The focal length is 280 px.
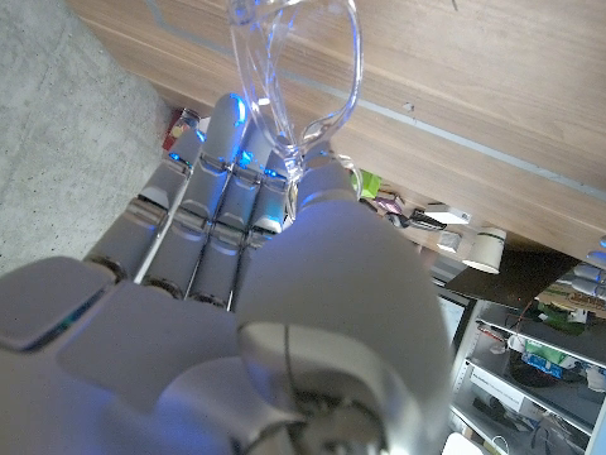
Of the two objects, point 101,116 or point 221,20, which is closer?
point 221,20

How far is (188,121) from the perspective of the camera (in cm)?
90.4

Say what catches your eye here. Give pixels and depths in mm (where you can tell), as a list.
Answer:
- glasses (336, 70)
- wooden table (515, 89): 350 mm

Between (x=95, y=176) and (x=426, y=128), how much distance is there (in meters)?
0.810

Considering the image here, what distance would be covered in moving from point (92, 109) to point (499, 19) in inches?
30.60

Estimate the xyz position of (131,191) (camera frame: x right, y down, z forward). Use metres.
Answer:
(-0.611, -0.119, 0.914)

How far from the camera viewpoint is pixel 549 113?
1.209 feet

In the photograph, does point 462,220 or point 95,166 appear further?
point 462,220

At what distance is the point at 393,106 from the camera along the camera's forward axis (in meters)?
0.449

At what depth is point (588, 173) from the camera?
449 mm

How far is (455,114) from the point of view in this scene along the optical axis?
16.60 inches

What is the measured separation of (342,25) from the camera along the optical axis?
1.098 feet

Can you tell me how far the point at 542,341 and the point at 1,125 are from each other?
2515mm

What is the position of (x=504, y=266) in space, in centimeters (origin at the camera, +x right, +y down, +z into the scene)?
(59.5, 11.0, 95.7)

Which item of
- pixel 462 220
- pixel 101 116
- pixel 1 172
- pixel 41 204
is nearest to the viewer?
pixel 1 172

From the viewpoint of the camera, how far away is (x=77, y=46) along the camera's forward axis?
0.532m

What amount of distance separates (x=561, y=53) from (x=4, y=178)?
2.726 ft

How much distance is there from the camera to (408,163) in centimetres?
60.7
